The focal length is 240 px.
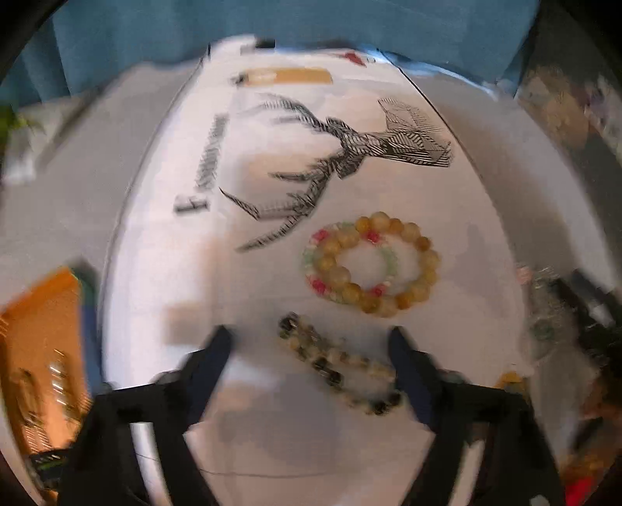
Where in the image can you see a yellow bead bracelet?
[422,243]

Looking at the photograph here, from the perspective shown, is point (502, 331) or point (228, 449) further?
point (502, 331)

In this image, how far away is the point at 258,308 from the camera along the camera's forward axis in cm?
12.5

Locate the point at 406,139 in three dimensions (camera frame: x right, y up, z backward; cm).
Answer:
(9.0, 11.5, -18.8)

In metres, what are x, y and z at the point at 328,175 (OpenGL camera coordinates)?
(0.014, 0.063, -0.163)

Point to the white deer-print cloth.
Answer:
(264, 280)

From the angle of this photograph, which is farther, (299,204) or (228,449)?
(299,204)

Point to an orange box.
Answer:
[43, 331]

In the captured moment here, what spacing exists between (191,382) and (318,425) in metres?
0.071

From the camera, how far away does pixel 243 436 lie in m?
0.098

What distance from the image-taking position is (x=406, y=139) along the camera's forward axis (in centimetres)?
18.9

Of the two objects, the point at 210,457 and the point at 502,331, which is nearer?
the point at 210,457

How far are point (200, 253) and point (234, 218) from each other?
0.032 m

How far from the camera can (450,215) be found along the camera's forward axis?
15.7cm

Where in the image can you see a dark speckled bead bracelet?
(334, 366)

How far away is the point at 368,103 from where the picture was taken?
8.31 inches

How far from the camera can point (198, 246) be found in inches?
5.44

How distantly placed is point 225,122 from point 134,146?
0.105 meters

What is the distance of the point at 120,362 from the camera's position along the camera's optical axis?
0.348 ft

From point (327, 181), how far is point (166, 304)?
0.133m

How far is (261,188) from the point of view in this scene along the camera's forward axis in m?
0.157
